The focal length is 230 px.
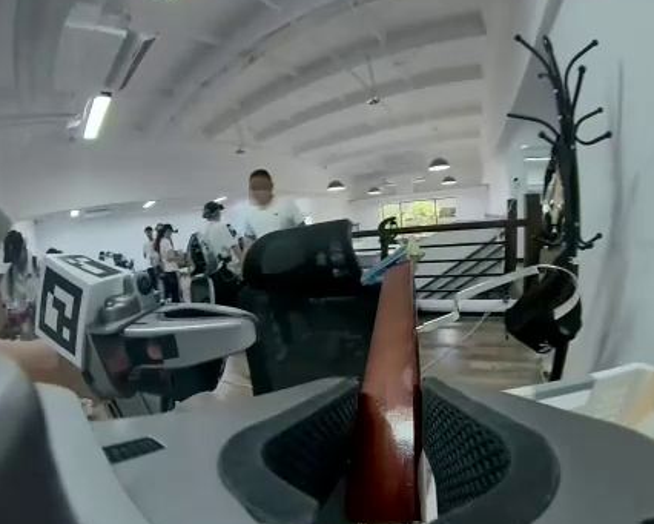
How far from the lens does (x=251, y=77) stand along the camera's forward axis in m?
3.190

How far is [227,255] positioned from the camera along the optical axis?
8.733ft

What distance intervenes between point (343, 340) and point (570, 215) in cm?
73.4

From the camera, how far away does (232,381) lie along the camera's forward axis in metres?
1.926

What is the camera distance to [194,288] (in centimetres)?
256.0

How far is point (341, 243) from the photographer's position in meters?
0.520

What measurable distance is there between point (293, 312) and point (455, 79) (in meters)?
4.469

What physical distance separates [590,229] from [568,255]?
455 mm

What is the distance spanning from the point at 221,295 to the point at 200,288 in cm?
25.6

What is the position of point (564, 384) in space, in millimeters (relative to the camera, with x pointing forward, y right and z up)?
(144, 236, -133)

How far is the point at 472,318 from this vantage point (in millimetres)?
2199

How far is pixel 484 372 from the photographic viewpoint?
55.12 inches

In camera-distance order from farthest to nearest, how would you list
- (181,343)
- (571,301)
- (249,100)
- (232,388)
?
(249,100) > (232,388) > (571,301) > (181,343)

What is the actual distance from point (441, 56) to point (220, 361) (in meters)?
4.220

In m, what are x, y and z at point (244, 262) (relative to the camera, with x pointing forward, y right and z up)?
(0.654, -0.226, 0.000)

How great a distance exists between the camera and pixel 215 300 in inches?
103.26

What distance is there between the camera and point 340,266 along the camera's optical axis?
533 mm

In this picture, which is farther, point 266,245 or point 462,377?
point 462,377

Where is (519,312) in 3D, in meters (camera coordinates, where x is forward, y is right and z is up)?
(0.588, 0.623, -0.172)

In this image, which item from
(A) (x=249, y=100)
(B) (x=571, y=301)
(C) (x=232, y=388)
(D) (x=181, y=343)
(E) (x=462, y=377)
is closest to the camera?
(D) (x=181, y=343)

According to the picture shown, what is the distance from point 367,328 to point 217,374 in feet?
1.268

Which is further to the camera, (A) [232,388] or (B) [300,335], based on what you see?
(A) [232,388]

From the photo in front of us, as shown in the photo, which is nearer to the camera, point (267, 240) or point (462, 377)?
point (267, 240)
